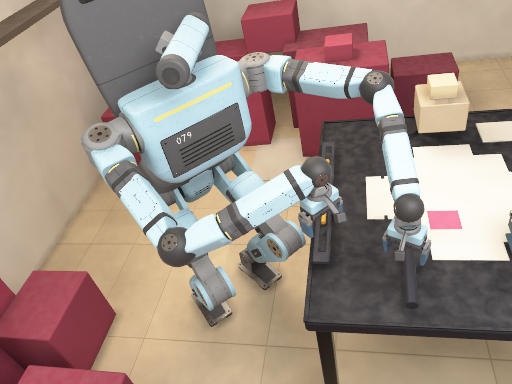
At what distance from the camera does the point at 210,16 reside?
359.1cm

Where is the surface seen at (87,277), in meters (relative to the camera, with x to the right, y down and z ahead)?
(-0.771, 0.391, 1.952)

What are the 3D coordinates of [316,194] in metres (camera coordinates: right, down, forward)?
(0.150, 0.006, 1.060)

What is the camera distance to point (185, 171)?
4.580ft

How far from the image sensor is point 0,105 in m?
2.30

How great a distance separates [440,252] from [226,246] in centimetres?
128.4

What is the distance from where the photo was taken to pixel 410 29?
339.6cm

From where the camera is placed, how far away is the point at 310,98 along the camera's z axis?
258.7 cm

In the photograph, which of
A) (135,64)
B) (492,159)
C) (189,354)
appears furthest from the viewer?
(189,354)

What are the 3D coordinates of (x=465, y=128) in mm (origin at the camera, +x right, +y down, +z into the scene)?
(838, -254, 1707)

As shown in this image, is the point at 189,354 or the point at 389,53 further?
the point at 389,53

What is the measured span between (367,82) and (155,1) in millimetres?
684

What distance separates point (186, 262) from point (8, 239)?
67.75 inches

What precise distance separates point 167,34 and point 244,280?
1.34 m

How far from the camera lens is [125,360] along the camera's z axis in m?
1.97

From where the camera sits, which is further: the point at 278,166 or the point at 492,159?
the point at 278,166

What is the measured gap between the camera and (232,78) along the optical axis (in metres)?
1.34

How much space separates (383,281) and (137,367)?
4.011ft

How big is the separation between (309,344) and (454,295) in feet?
2.60

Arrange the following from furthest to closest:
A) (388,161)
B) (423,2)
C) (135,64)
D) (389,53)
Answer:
(389,53) > (423,2) > (135,64) > (388,161)

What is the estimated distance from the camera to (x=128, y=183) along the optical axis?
1.16 metres

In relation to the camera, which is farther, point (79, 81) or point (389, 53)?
point (389, 53)

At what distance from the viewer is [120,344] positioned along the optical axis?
203.6cm
